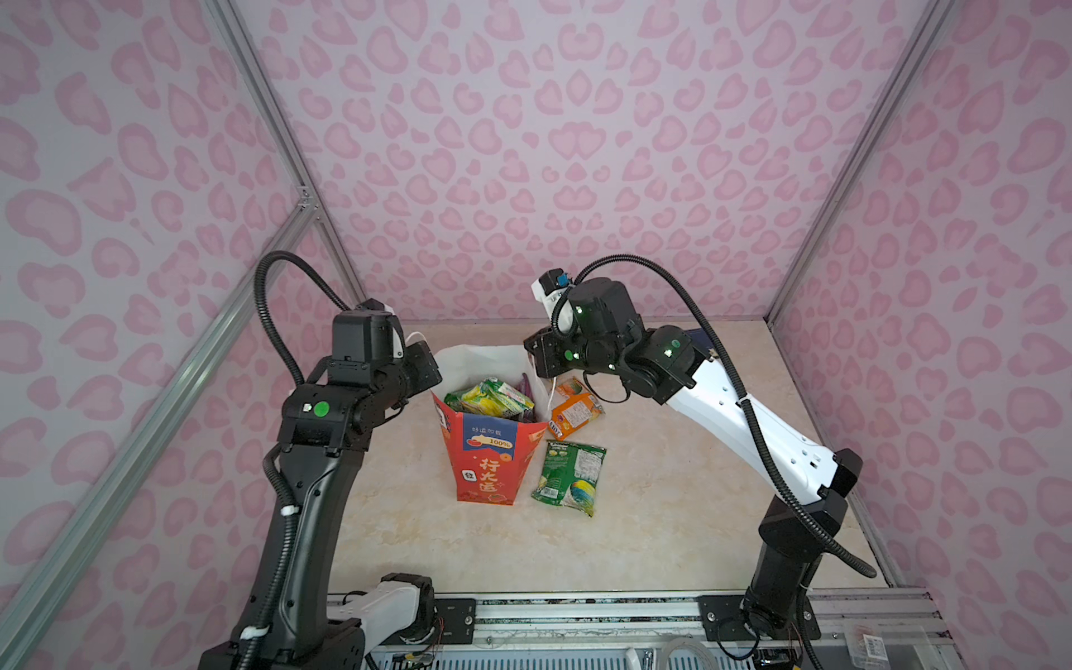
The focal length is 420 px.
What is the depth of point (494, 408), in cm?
77.4
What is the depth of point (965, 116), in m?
0.70
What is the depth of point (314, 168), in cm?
90.8
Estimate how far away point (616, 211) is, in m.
1.01
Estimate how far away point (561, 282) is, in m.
0.58
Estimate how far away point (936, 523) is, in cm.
76.7
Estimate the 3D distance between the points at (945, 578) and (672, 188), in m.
0.92
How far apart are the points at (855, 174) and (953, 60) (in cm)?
22.4
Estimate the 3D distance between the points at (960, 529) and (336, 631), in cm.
97.3
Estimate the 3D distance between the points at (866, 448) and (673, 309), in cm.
57.9
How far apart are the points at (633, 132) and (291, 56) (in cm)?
66.1
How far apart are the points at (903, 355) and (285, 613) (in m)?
1.07
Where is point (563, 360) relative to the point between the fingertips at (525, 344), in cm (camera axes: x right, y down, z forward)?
6.0, 2.6, -9.5
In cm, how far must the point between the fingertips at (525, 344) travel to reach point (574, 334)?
13.3
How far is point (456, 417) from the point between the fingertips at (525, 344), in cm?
15.9
